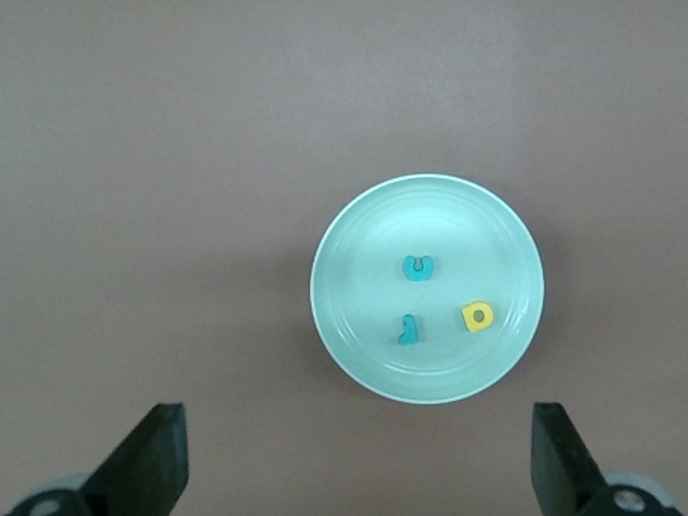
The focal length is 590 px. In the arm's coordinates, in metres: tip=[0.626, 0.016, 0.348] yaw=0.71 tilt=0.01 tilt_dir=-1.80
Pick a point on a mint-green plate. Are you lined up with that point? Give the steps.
Mint-green plate: at (445, 218)
Spot straight below the gripper: (391, 227)
Error right in the picture: about 0.047 m
Error up in the picture: about 0.007 m
Picture right, in the arm's axes = (cos(yaw), sin(yaw)) = (cos(0.71), sin(0.71)) = (0.758, 0.652)
Picture up, in the arm's axes = (-sin(yaw), cos(yaw)) = (-0.652, 0.758)
Move = error right * picture right + error up * picture up = 0.047 * (0.758, 0.652) + 0.007 * (-0.652, 0.758) = (0.031, 0.036) m
New position = tip + move = (0.626, 0.016) + (0.031, 0.036) = (0.657, 0.052) m
Length of the move = sqrt(0.031^2 + 0.036^2) = 0.048 m
Lined up (within 0.02 m)? 0.048 >= 0.02, so no
